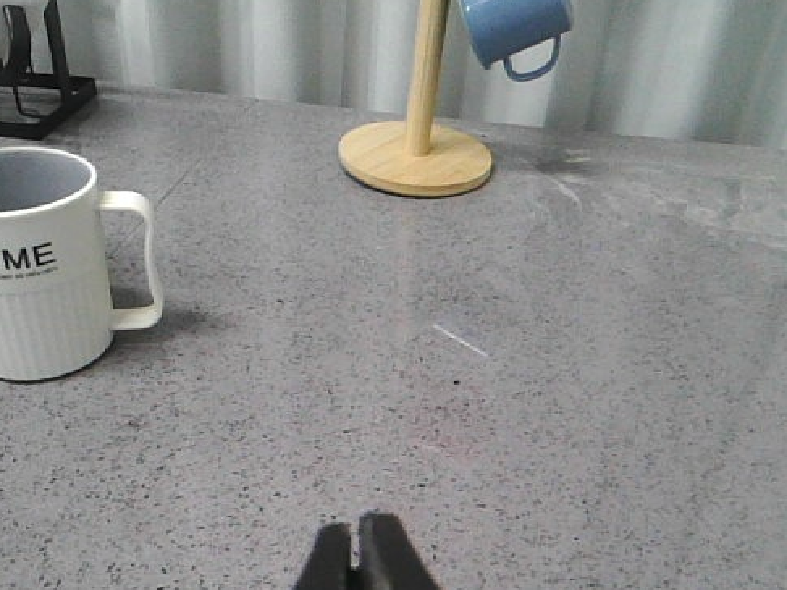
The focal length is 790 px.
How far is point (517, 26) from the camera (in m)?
0.55
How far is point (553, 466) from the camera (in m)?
0.38
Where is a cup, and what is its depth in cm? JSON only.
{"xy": [29, 186], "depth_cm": 41.9}
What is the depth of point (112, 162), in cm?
64.8
